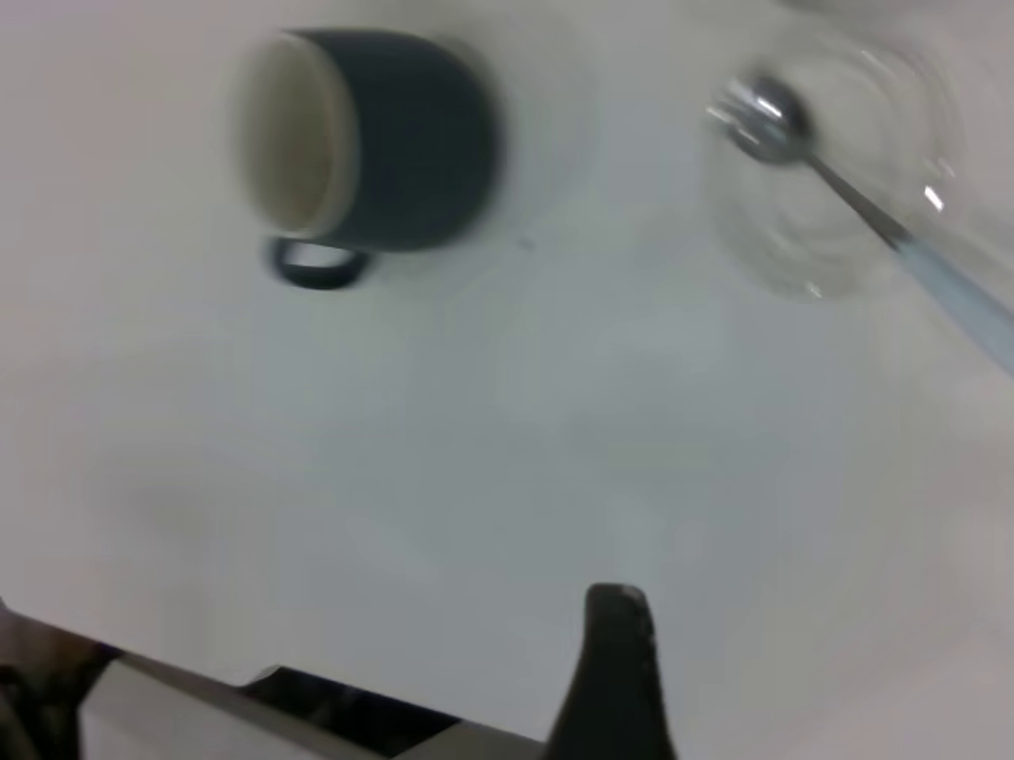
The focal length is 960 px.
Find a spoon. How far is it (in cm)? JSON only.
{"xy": [762, 114], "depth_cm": 34.5}
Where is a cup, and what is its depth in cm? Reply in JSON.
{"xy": [368, 127], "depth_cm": 36.0}
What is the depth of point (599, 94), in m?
0.386
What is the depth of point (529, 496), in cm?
45.7
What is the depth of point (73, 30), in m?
0.640
